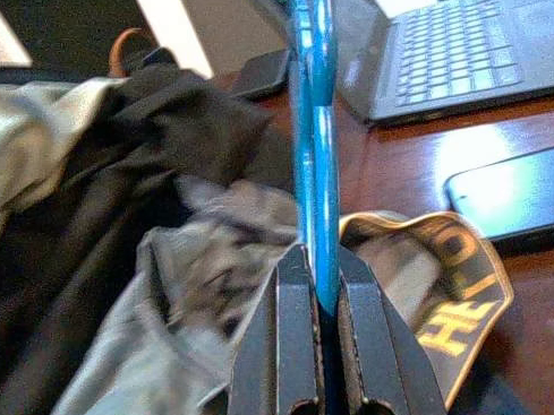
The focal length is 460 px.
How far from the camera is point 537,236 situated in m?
0.237

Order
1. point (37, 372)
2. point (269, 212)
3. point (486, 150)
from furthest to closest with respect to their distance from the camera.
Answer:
point (486, 150) → point (269, 212) → point (37, 372)

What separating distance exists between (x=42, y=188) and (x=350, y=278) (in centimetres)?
18.0

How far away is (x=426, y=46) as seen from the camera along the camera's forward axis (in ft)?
1.501

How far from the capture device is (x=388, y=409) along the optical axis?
6.5 centimetres

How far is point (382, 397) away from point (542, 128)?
310 mm

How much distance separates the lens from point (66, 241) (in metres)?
0.212

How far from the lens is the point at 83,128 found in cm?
23.4

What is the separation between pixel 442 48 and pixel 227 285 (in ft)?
1.146

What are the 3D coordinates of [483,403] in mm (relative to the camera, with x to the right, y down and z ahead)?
(76, 72, 169)

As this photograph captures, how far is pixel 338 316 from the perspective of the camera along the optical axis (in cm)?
8.3

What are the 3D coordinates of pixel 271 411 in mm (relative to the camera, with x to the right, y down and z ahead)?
(-1, 29, 65)

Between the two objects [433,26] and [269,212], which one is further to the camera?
[433,26]

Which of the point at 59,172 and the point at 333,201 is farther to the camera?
the point at 59,172

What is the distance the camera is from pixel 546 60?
364 millimetres

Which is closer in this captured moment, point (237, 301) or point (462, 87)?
point (237, 301)

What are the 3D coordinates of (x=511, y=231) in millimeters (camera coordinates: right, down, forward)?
(124, 12, 241)

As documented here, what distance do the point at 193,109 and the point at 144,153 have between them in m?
0.035

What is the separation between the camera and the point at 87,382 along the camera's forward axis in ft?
0.559

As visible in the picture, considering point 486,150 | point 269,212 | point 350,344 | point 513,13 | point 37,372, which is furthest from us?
point 513,13

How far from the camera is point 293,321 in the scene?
7.7 cm

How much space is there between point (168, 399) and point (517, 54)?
0.384 m
